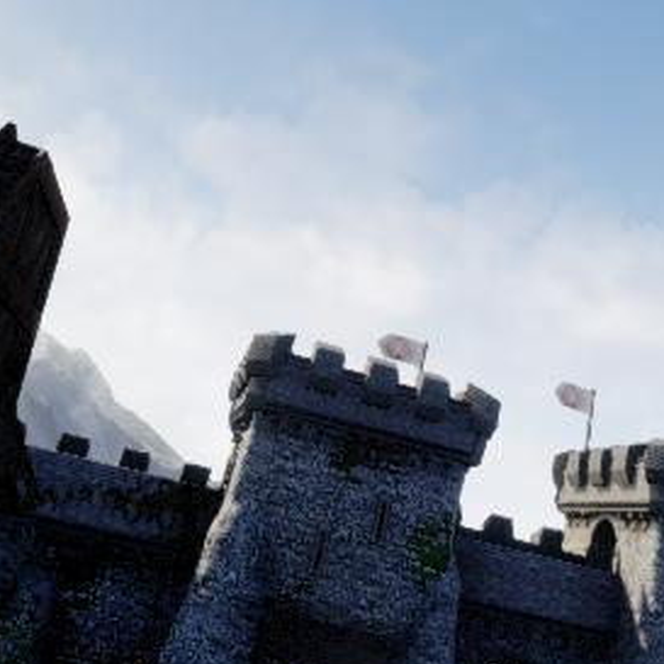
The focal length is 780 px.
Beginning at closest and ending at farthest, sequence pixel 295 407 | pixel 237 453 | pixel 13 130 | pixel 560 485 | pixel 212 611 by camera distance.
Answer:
pixel 13 130 → pixel 212 611 → pixel 295 407 → pixel 237 453 → pixel 560 485

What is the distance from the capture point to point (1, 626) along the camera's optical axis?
3435cm

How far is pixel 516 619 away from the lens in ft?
128

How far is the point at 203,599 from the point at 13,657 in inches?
290

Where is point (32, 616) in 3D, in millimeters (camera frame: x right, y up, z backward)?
(-11535, -10785, -34632)

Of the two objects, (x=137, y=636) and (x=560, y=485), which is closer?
(x=137, y=636)

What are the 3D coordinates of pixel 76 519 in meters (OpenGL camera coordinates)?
(-10.49, -7.47, -35.97)

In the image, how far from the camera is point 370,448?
3617cm

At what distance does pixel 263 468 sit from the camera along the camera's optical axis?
115ft

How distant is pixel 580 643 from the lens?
39.7 metres

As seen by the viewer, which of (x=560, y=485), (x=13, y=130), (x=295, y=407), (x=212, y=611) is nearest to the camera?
(x=13, y=130)

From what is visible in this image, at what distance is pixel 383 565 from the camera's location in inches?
1392

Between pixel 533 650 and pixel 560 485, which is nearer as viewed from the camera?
pixel 533 650

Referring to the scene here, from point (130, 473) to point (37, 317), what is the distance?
75.8 ft

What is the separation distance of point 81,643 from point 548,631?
68.0 feet

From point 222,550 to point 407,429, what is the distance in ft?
29.9

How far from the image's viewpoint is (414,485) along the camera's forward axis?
36.2 m

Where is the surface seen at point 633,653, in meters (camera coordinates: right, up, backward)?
(14.12, -14.45, -37.90)

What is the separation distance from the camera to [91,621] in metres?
35.9

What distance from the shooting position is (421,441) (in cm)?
3615

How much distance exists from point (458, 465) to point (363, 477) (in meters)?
4.46

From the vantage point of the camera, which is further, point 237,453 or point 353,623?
point 237,453

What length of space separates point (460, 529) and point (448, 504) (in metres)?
7.14
